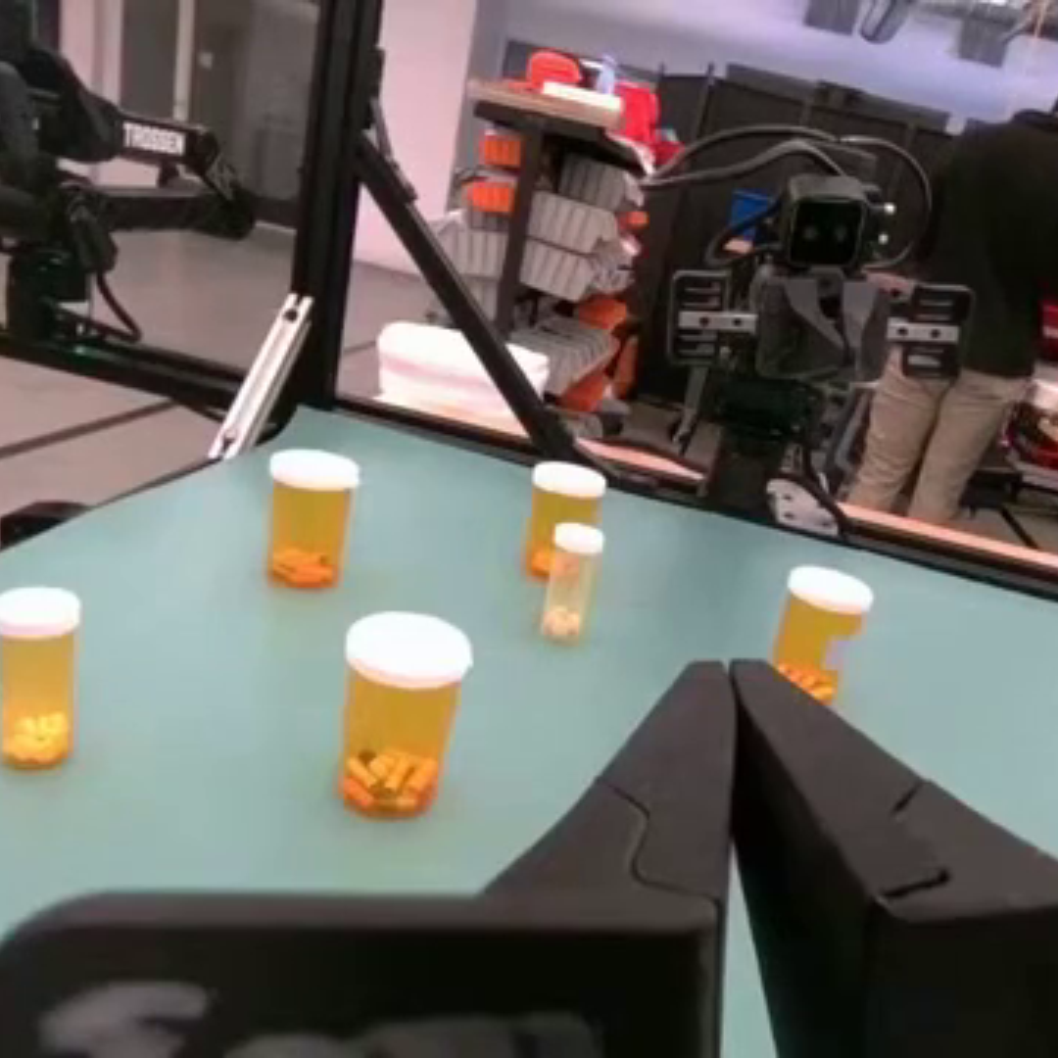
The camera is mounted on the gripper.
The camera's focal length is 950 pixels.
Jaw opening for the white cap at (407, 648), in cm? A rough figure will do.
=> 4 centimetres
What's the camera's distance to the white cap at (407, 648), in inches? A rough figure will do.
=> 14 inches
